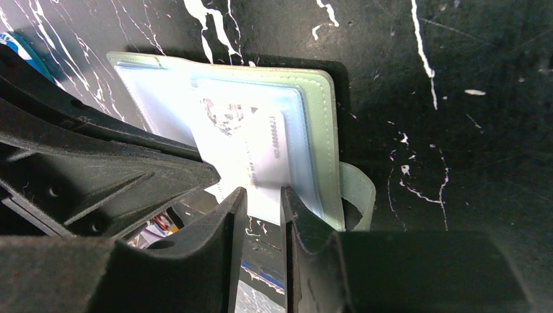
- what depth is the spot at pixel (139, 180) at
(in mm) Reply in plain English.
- The range from the camera to the spot at pixel (139, 180) is 153 mm.
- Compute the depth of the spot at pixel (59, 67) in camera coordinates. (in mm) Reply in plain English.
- Along the camera's viewing axis, the spot at pixel (59, 67) is 282 mm out.
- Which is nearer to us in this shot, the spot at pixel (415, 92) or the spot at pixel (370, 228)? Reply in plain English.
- For the spot at pixel (415, 92) versus the spot at pixel (370, 228), closer to the camera is the spot at pixel (415, 92).
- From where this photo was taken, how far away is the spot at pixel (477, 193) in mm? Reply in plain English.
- The distance from the camera to the spot at pixel (477, 193) comes out to 92 mm.
